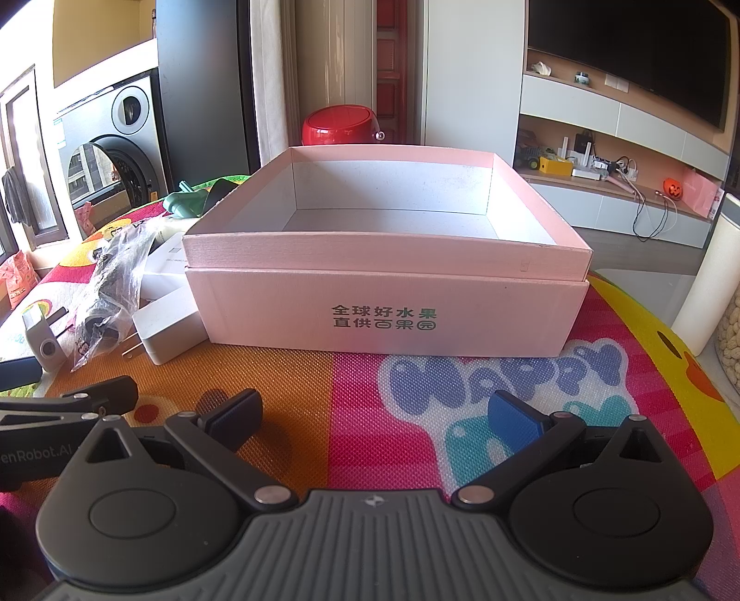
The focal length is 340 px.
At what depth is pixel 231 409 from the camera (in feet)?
0.332

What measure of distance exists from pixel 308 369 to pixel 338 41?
1318 millimetres

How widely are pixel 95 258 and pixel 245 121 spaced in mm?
914

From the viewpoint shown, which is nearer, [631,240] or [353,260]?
[353,260]

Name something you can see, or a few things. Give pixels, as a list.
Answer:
- white container (712,273)

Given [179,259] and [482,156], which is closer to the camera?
[179,259]

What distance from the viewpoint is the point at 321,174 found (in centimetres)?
29.9

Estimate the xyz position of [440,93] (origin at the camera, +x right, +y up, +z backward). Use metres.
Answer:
(0.278, 0.925, -1.229)

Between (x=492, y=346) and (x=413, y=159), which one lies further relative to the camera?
(x=413, y=159)

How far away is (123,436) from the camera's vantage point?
0.065 metres

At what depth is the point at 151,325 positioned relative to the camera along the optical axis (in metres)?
0.163

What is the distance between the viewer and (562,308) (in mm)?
146

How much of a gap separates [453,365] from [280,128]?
1.028 meters

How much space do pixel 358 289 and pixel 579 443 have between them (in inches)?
4.19

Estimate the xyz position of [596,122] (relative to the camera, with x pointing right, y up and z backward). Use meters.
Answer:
(1.086, 0.930, -1.237)

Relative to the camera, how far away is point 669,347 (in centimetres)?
18.3

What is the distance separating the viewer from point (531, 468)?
63mm

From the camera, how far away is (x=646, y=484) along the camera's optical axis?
0.047 meters
